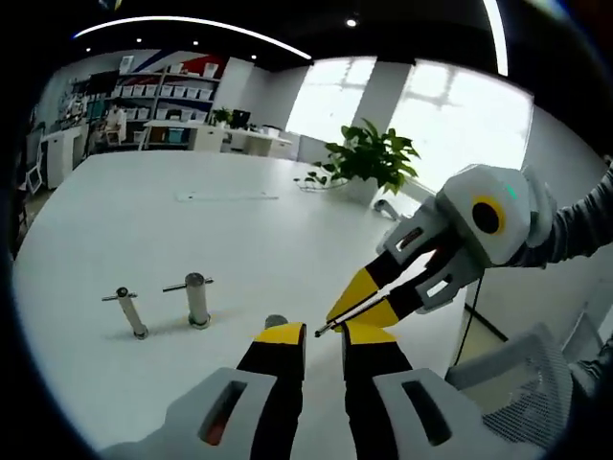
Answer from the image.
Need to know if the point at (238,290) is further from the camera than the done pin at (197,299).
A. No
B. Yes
B. Yes
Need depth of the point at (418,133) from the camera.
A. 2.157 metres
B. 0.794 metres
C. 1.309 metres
A. 2.157 metres
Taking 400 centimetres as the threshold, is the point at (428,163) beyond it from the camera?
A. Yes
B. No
B. No
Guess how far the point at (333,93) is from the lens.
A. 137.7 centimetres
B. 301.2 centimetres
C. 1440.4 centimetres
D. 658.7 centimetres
B. 301.2 centimetres
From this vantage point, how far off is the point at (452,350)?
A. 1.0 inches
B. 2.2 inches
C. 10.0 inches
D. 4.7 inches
C. 10.0 inches
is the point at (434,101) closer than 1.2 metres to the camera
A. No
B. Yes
A. No
